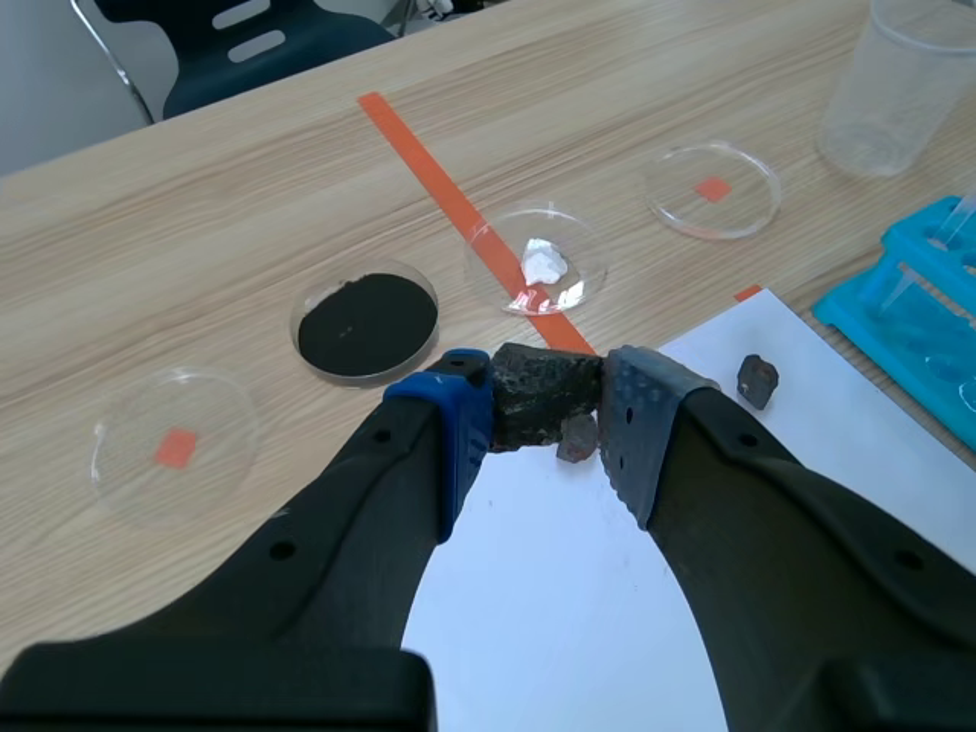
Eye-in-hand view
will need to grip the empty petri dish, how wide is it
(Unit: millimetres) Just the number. 91
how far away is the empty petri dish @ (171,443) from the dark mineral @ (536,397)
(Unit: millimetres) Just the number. 266
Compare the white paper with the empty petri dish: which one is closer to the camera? white paper
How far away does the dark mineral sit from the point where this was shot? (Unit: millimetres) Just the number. 145
